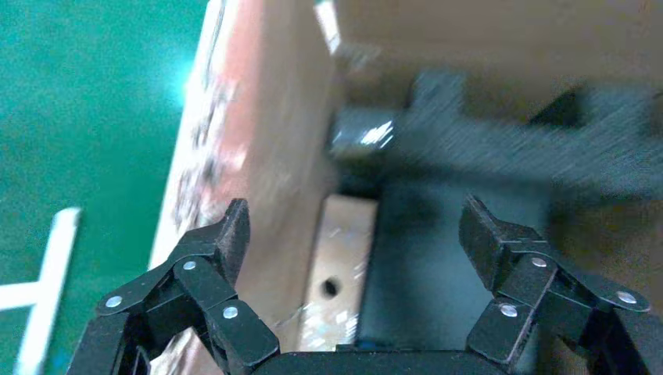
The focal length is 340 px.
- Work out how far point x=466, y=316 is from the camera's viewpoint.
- 30.8 centimetres.
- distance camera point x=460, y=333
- 30.7 centimetres.
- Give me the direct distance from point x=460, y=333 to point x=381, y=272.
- 8.9 centimetres.
